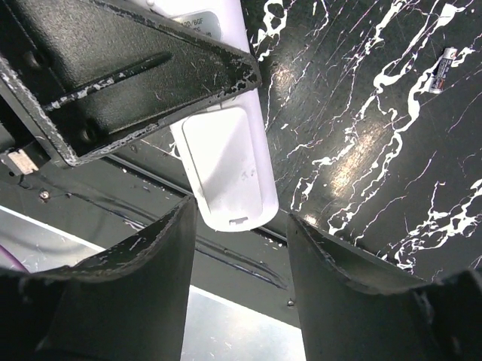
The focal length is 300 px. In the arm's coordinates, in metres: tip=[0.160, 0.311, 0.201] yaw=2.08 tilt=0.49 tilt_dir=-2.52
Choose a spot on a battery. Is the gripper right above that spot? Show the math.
Battery: at (449, 56)
Going straight down, the gripper lands at: (241, 213)
Offset right in the image ~ 0.189 m
Offset up in the image ~ 0.082 m
Image right, in the arm's axes = (cos(yaw), sin(yaw)) = (cos(2.08), sin(2.08)) = (-0.487, 0.873)
Image up, in the arm's axes = (-sin(yaw), cos(yaw)) = (-0.873, -0.487)
Move = offset right * image right + offset up * image up = 0.189 * (-0.487, 0.873) + 0.082 * (-0.873, -0.487) = (-0.164, 0.125) m
Goal = tip + move = (0.160, 0.311) + (-0.164, 0.125) = (-0.004, 0.436) m
Length of the move = sqrt((-0.164)**2 + 0.125**2) = 0.206 m
Lined up (within 0.02 m)? 0.206 >= 0.02, so no
